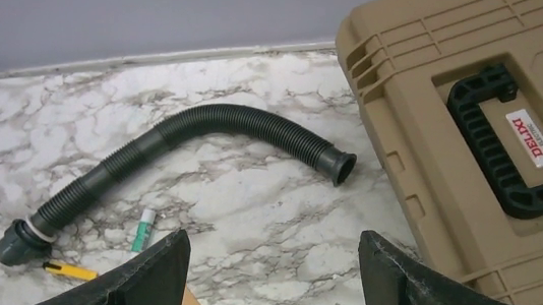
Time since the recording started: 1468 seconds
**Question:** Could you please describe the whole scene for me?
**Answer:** A dark corrugated hose curves across a white and grey marble-patterned surface, with a small green item with a pale end and a small yellow item near its left end. A tan plastic case with a black handle is on the right. Two dark gripper fingers reach in from the bottom of the view.

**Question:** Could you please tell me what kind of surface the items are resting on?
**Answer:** A white and grey marble-patterned surface.

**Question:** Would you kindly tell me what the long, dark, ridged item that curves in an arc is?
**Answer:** It is a flexible corrugated hose.

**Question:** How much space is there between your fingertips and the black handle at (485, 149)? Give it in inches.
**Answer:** 10.5 inches

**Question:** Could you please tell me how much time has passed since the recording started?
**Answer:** 1468 seconds.

